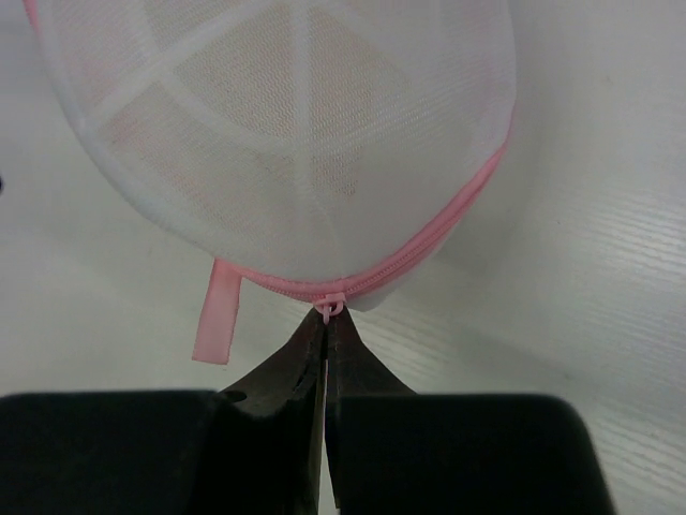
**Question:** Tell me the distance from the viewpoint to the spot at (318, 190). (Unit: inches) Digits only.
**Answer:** 4.8

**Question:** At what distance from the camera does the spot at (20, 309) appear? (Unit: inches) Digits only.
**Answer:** 14.5

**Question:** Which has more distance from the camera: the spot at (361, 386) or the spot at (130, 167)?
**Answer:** spot at (130, 167)

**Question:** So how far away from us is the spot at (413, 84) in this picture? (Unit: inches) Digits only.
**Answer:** 4.8

